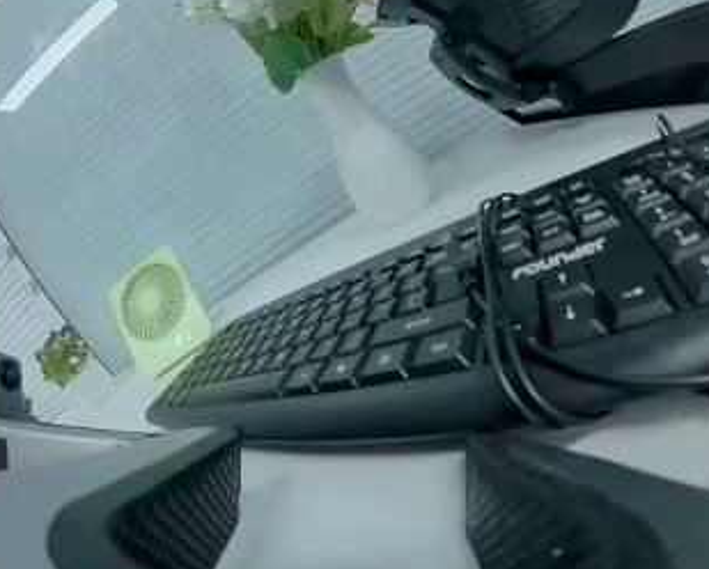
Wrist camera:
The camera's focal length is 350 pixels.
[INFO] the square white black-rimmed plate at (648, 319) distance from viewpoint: Not found
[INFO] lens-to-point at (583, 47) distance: 220 millimetres
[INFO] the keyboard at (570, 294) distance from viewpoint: 96 millimetres
